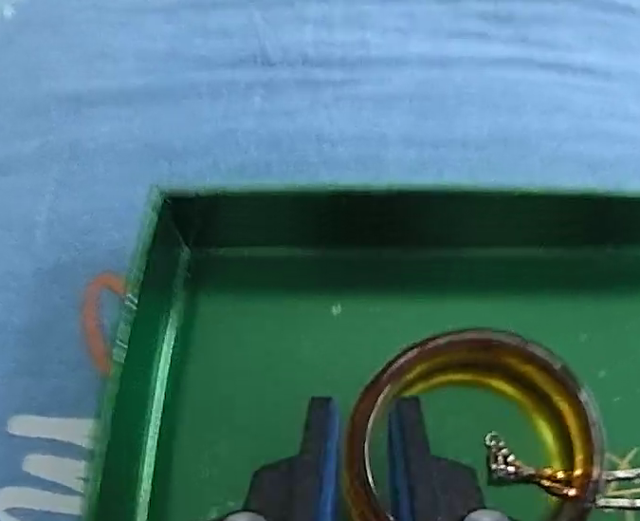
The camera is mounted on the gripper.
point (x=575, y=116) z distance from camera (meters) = 0.25
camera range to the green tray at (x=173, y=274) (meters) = 0.19
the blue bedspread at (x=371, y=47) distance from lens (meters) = 0.28
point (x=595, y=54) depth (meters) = 0.28
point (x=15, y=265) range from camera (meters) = 0.22
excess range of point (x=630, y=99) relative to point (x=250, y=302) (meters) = 0.06
